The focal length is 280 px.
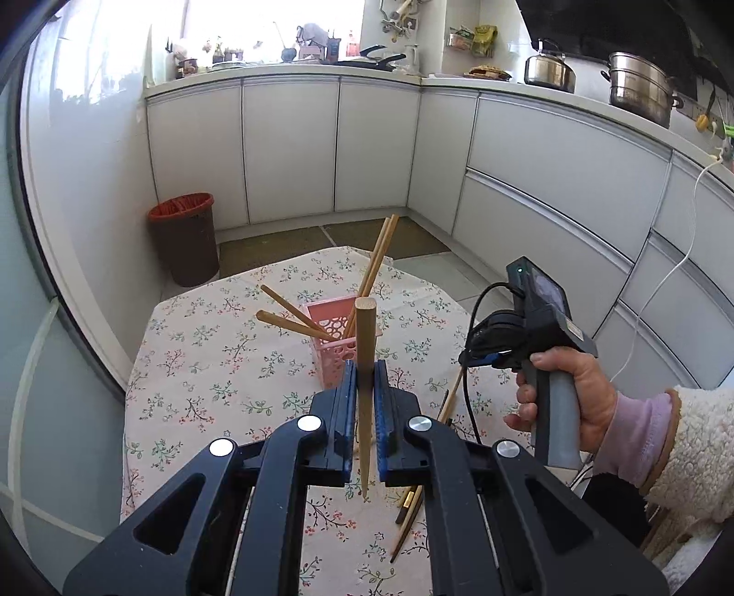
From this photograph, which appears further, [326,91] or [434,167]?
[434,167]

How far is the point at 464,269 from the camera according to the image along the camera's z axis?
116.1 centimetres

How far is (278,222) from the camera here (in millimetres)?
1246

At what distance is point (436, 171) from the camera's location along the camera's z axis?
3.823 ft

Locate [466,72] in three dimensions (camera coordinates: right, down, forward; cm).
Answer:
(60.3, -138.4, 122.3)

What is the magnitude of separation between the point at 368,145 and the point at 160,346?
1.166m

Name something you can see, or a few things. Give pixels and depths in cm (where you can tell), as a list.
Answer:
- window [257,22]
- tiled floor [270,250]: 116.0 cm
- red-lined bin [186,238]: 81.7 cm

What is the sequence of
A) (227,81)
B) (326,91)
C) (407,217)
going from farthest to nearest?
(407,217), (326,91), (227,81)

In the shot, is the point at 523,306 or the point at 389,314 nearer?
the point at 523,306

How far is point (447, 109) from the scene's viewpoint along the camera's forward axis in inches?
38.16

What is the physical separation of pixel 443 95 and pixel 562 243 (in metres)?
0.799

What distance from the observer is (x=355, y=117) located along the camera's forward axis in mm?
1056

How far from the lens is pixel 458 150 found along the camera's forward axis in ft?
3.284

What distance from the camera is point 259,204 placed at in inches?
44.98

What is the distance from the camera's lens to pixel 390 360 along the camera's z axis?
420 millimetres

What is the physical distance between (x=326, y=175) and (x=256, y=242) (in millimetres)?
439

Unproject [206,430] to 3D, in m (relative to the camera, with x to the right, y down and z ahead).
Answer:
(-0.209, 0.170, 0.296)

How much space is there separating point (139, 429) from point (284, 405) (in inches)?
8.97
